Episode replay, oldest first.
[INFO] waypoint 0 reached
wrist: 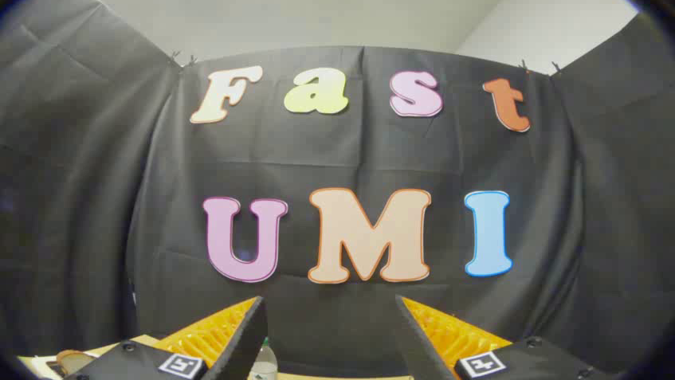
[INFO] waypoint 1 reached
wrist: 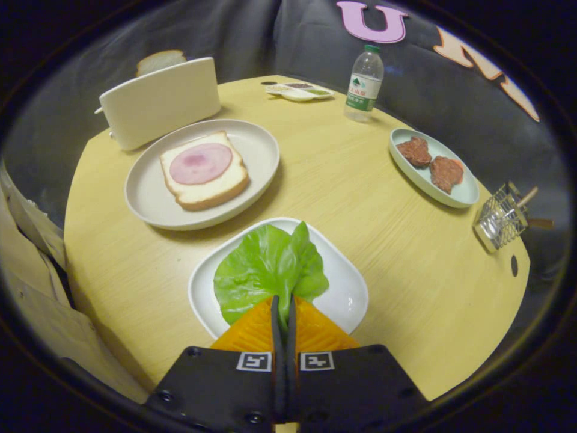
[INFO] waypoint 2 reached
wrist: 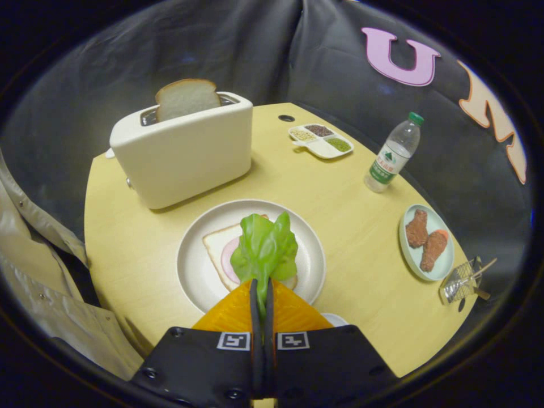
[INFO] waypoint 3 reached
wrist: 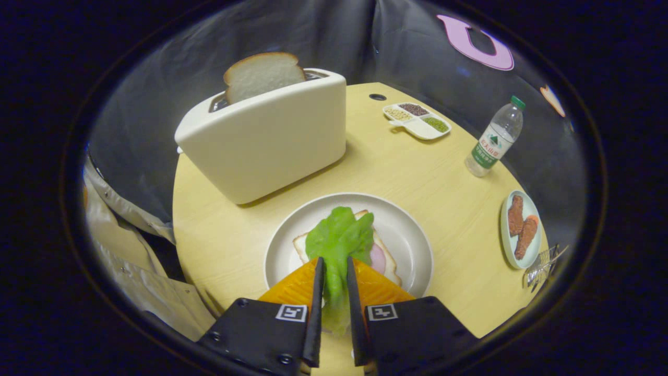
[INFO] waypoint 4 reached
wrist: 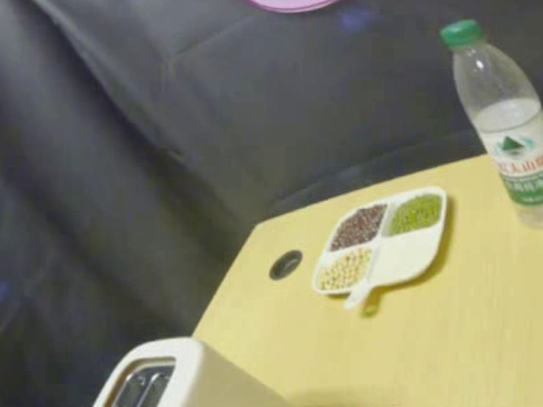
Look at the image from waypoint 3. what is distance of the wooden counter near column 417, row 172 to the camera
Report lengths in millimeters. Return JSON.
{"answer_mm": 280}
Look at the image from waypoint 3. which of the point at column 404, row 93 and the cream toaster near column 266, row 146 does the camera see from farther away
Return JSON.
{"answer": "point at column 404, row 93"}
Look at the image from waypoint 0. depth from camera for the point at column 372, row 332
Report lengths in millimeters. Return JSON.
{"answer_mm": 653}
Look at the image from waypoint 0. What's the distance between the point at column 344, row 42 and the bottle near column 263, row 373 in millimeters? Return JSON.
{"answer_mm": 2462}
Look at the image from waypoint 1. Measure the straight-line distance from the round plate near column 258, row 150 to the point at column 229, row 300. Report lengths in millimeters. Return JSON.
{"answer_mm": 214}
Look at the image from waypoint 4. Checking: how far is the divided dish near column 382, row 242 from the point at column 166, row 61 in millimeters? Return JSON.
{"answer_mm": 525}
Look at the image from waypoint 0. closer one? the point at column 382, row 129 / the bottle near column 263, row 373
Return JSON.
{"answer": "bottle near column 263, row 373"}
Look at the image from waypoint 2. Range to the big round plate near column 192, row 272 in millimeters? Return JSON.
{"answer_mm": 219}
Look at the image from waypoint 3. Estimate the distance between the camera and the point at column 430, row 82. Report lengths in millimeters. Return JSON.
{"answer_mm": 412}
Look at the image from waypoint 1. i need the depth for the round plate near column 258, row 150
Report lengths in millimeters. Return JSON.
{"answer_mm": 254}
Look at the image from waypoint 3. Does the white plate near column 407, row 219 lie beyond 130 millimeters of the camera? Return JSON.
{"answer": true}
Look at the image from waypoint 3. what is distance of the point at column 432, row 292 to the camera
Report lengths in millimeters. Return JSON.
{"answer_mm": 173}
